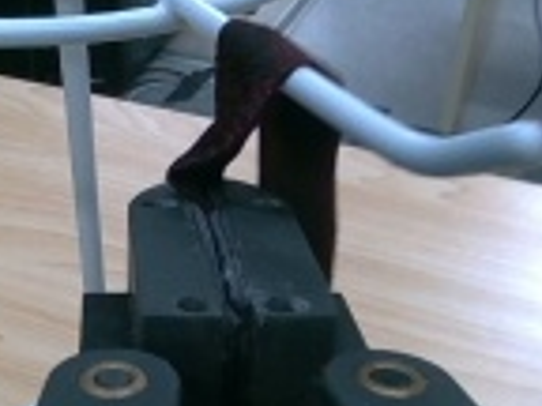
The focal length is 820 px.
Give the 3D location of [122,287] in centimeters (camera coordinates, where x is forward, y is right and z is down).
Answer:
(35.0, -6.5, 3.7)

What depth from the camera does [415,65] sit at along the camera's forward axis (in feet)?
6.460

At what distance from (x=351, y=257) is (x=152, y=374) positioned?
308mm

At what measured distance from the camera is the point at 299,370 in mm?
81

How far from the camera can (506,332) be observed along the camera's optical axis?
34.5cm

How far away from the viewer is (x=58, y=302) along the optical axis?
13.41 inches

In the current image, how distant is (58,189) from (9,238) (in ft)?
0.138

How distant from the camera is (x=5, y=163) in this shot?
0.420 meters

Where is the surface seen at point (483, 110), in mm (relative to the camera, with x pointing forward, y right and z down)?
(1780, 427, -189)

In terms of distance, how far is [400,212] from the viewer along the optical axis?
402 mm

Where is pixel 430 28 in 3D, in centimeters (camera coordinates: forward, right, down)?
(211.9, 38.4, -43.3)

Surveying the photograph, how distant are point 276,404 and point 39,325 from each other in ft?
0.883

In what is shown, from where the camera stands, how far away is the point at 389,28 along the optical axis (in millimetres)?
2119

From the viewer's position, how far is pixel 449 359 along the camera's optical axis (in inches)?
13.05

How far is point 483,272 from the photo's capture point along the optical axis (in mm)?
372
